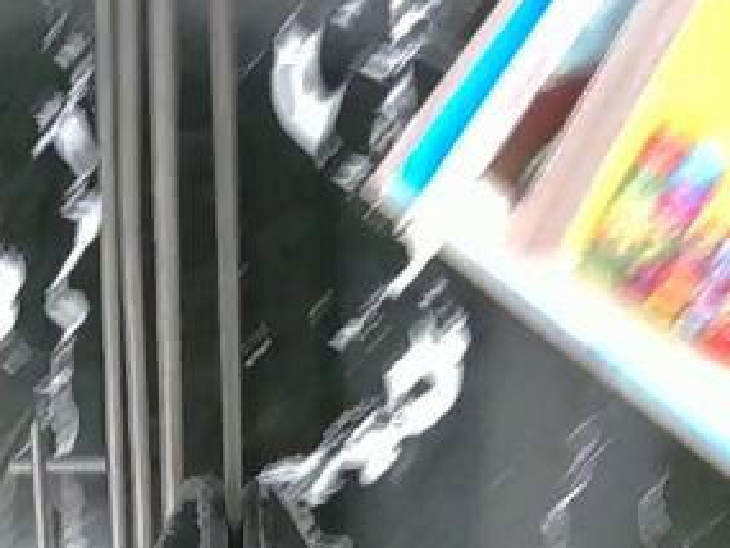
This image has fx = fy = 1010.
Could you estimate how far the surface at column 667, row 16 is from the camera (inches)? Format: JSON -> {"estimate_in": 7.1}
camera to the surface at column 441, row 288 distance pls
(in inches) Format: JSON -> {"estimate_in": 9.8}
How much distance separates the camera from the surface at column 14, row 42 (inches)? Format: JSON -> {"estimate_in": 8.8}
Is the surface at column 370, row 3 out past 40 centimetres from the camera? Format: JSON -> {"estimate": false}
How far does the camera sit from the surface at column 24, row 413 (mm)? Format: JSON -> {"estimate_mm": 231}
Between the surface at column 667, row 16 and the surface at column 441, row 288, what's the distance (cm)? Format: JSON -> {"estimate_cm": 8.8}
